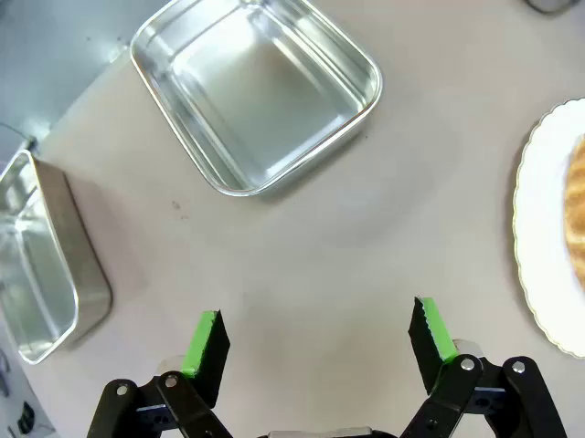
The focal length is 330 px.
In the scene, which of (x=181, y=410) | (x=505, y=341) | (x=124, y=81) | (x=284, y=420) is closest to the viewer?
(x=181, y=410)

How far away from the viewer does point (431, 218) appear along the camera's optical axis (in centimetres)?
22.4

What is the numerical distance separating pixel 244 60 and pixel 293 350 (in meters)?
0.24

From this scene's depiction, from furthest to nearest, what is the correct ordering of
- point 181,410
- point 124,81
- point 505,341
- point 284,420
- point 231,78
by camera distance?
point 124,81
point 231,78
point 284,420
point 505,341
point 181,410

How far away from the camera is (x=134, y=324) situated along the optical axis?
0.26 metres

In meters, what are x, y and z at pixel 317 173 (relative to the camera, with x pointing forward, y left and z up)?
(0.241, -0.019, 0.037)

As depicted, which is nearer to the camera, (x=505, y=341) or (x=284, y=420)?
(x=505, y=341)

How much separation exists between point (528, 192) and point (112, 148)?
0.35 metres

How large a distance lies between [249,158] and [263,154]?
0.039 feet

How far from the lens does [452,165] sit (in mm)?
225

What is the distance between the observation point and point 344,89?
23.7 cm

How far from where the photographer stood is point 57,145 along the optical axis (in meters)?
0.29

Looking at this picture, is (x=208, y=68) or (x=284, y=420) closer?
(x=284, y=420)

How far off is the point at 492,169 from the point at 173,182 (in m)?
0.25

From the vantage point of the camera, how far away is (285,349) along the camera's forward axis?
23.5 cm

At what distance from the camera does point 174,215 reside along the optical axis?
25.8 centimetres

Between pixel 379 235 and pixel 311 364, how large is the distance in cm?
10.7

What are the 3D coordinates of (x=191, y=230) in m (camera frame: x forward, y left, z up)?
(0.255, 0.080, -0.005)

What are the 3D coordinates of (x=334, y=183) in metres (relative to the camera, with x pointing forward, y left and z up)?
(0.239, -0.030, 0.029)

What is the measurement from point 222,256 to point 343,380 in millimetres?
131

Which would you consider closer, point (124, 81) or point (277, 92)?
point (277, 92)

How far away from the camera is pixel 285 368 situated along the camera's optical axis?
234 mm

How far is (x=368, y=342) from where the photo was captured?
22.5 cm
